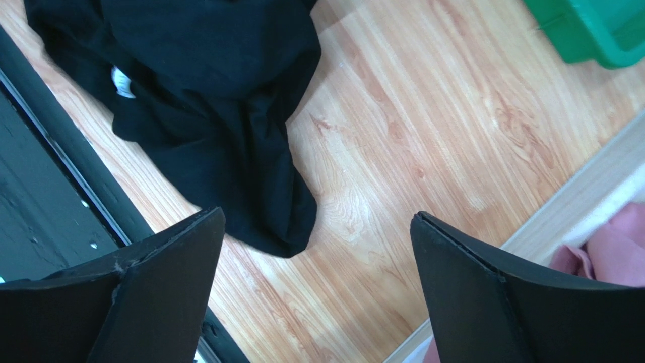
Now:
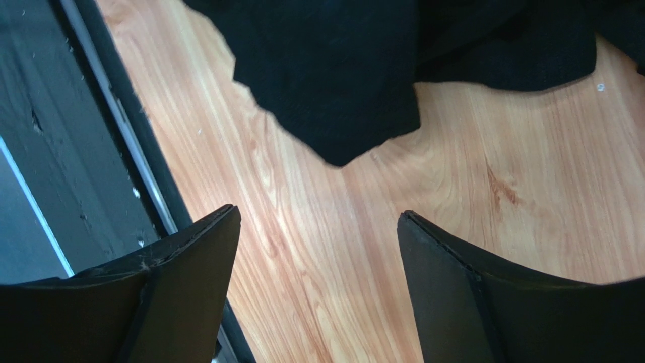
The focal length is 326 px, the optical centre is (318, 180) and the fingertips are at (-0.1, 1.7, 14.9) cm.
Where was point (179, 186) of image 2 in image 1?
[126, 191]
